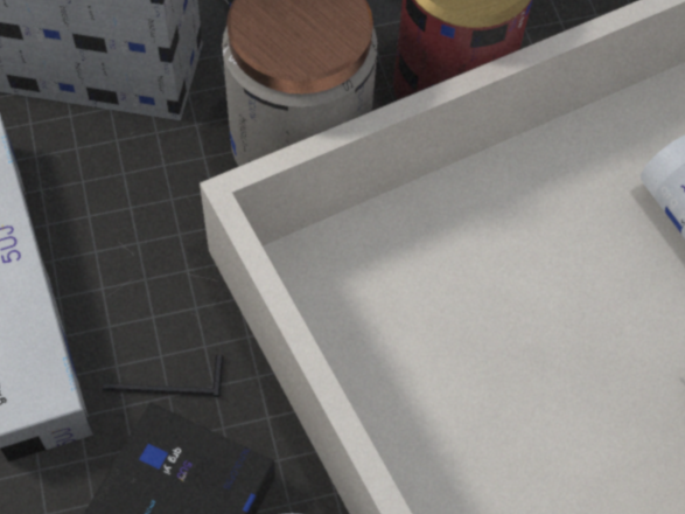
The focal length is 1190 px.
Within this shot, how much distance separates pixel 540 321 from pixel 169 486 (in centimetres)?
23.3

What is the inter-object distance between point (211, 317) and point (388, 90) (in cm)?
19.5

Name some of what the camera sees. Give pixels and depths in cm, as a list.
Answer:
- jar (295, 60): 63.4 cm
- box (5, 290): 65.1 cm
- can (460, 6): 66.5 cm

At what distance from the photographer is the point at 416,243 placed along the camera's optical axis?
715 millimetres

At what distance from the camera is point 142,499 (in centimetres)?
60.7

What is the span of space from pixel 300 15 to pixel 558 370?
0.245m

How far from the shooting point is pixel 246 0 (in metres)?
0.652

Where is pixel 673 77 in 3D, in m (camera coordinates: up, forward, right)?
(0.116, 0.781, 0.215)

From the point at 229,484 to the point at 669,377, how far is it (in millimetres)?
256

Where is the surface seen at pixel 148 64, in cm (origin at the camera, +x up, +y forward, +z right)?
(11.4, 71.0, -11.5)

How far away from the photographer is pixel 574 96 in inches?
29.51

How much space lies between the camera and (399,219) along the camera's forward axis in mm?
722

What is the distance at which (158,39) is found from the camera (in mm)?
687

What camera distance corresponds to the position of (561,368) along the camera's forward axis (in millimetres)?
678

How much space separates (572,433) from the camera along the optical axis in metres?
0.659
